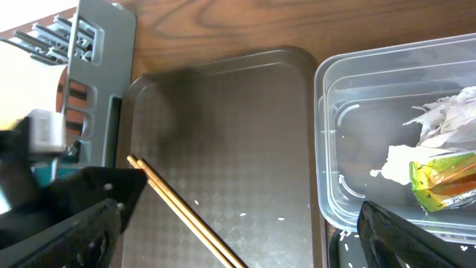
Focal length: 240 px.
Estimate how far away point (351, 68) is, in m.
0.20
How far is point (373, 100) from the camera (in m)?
0.26
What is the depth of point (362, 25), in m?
0.28
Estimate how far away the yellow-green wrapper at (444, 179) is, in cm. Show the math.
True span ≈ 4.3 cm
Edge pixels: (441, 157), (449, 207)
Apparent span = √((449 - 441)² + (207 - 157)²) = 51 px
Depth = focal length · true span / apparent span = 240 · 4.3 / 51 = 20.2 cm
